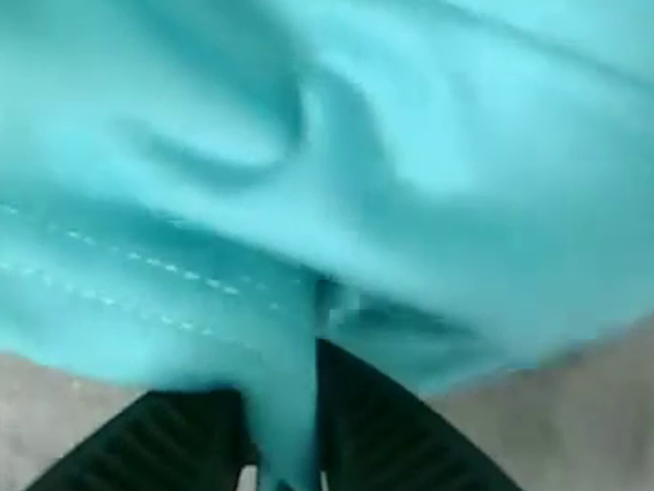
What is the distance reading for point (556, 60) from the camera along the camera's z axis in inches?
4.27

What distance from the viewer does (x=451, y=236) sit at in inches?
4.53

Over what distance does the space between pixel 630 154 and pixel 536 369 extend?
38 millimetres

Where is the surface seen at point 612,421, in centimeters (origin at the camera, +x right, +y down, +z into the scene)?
(4.6, 2.9, 13.6)

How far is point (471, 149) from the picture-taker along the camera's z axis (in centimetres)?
11.2

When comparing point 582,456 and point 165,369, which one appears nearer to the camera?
point 165,369

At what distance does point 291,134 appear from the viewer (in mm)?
111

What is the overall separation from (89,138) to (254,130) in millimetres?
21

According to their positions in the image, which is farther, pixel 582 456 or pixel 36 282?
pixel 582 456

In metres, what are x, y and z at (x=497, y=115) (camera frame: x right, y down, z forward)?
(0.023, -0.017, 0.111)

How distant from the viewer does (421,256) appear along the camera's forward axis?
0.12 meters

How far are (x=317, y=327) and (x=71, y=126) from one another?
4.4 cm

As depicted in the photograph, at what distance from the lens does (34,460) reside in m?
0.13

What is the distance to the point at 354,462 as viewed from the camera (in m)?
0.10

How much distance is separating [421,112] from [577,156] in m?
0.02

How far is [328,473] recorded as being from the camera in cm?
11.2

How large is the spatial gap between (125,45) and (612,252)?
0.07 m

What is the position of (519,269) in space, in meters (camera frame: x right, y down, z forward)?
(0.027, 0.003, 0.117)

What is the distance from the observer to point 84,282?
113 mm

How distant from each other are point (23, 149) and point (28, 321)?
0.02m
